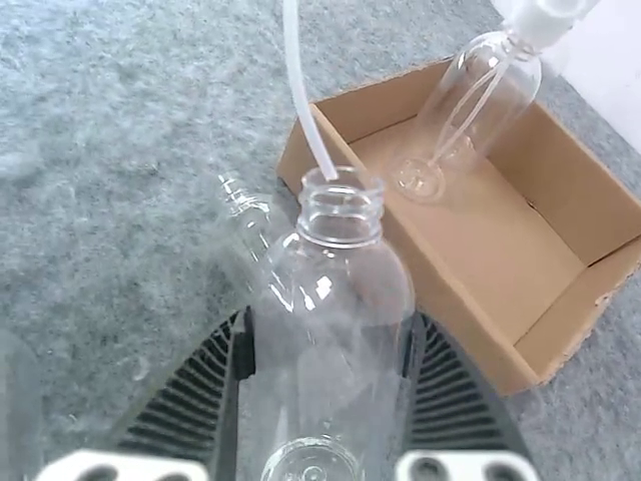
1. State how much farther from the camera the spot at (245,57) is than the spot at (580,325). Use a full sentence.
The extra depth of the spot at (245,57) over the spot at (580,325) is 8.8 cm.
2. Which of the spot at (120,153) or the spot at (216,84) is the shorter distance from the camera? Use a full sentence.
Out of the spot at (120,153) and the spot at (216,84), closest to the camera is the spot at (120,153).
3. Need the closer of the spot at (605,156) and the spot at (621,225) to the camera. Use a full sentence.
Of the spot at (605,156) and the spot at (621,225), nearest the camera position is the spot at (621,225).
